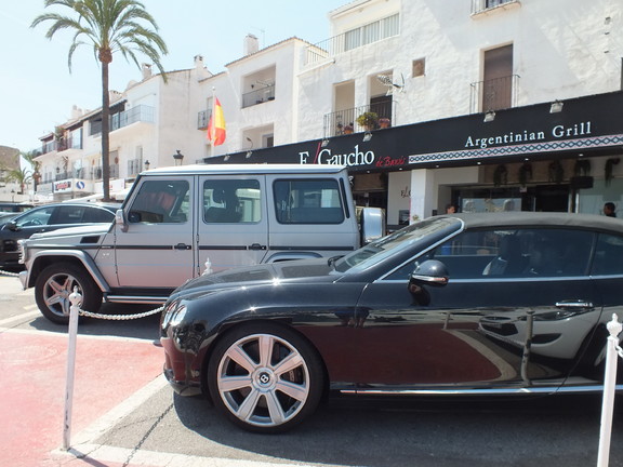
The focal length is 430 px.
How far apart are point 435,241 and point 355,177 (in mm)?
12960

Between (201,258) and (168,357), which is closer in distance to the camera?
(168,357)

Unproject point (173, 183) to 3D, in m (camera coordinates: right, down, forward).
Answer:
(-1.72, -0.63, 5.39)

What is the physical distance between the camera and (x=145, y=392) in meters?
3.68

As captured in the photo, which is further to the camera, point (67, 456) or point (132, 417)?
point (132, 417)

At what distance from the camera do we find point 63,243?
561cm

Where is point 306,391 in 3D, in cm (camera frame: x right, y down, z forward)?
(-3, 106, 288)

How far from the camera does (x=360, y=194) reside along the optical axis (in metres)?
16.1

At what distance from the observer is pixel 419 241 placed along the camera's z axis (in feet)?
10.2

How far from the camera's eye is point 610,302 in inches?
111

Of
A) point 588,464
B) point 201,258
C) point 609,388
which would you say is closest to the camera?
point 609,388

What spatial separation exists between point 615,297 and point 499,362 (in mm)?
895

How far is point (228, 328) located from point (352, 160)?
11090mm

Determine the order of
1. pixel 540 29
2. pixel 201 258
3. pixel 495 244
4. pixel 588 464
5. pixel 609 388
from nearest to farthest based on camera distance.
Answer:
pixel 609 388, pixel 588 464, pixel 495 244, pixel 201 258, pixel 540 29

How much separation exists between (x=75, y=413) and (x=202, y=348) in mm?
1246

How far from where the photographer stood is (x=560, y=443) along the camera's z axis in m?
2.88

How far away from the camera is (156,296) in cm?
544

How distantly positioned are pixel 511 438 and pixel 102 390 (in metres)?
3.27

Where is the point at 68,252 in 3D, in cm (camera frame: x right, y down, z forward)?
(-309, 24, 551)

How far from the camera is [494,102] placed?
12063mm

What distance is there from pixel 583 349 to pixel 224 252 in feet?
12.4

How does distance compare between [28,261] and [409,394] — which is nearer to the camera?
[409,394]

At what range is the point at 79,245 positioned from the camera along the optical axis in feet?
18.2
